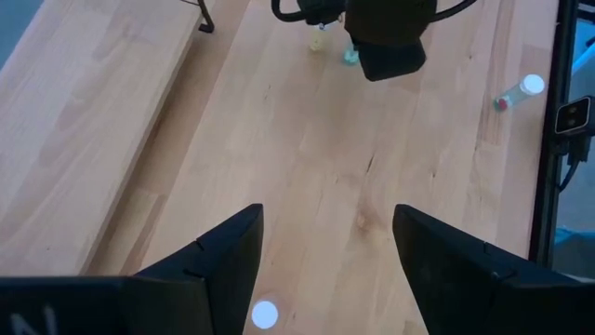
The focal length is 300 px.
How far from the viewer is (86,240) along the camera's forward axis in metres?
0.33

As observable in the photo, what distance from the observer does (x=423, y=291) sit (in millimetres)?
82

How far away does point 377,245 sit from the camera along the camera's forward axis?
386 millimetres

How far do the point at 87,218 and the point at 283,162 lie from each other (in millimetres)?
235

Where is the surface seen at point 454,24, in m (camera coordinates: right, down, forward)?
(0.241, -0.228, 0.467)

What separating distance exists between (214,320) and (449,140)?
0.43m

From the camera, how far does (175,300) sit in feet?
0.16

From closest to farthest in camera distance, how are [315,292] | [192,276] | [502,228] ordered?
[192,276] < [315,292] < [502,228]

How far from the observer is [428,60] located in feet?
1.48

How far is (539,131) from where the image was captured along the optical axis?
1.421ft

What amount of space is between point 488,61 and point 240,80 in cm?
37.6

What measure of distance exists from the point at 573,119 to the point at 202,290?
51.9 cm

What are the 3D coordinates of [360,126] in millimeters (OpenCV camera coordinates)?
(84, -62, 422)

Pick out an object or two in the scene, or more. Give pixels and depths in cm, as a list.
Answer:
- white-capped bottle (265, 314): 30.4 cm

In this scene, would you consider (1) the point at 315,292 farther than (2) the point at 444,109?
No

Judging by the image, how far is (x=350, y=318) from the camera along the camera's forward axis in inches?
14.32

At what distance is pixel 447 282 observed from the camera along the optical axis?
0.07 meters

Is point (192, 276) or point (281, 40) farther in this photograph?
point (281, 40)
